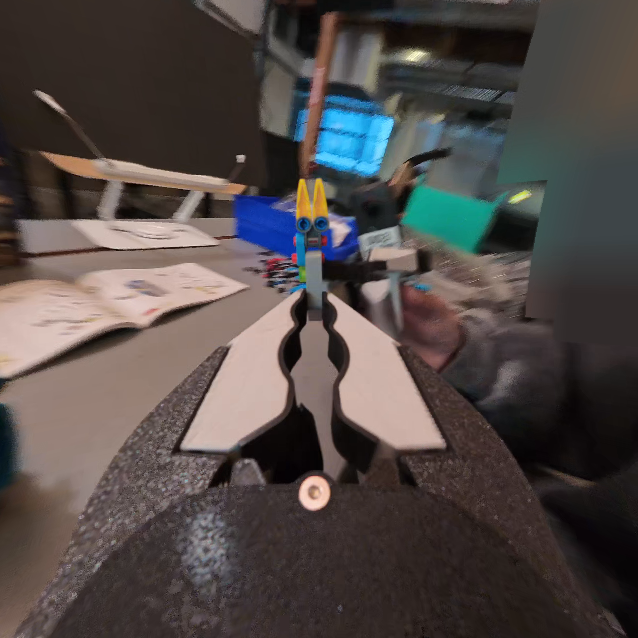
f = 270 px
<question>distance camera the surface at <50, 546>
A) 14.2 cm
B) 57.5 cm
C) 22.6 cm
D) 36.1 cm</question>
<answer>A</answer>
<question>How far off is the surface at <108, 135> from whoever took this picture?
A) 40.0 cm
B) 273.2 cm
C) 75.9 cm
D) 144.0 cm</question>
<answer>A</answer>
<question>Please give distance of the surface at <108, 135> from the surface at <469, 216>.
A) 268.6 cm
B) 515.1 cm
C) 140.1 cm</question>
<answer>C</answer>
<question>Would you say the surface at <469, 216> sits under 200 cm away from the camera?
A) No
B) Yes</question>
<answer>B</answer>
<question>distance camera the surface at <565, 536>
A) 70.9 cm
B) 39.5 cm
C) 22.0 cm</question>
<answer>C</answer>
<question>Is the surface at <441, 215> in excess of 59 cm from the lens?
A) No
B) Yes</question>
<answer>B</answer>
